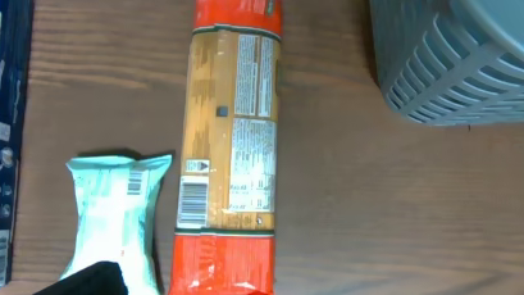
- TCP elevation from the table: 0.30 metres.
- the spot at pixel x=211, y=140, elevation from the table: 0.03 metres.
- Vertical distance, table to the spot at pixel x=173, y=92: 0.00 metres.
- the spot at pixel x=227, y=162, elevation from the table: 0.03 metres.
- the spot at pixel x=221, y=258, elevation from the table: 0.03 metres.
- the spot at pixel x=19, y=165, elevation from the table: 0.00 metres.
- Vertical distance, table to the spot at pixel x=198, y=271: 0.03 metres.
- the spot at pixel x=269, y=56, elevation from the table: 0.03 metres.
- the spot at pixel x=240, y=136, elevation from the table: 0.03 metres.
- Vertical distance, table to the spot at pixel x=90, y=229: 0.04 metres.
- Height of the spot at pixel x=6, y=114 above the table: 0.03 metres.
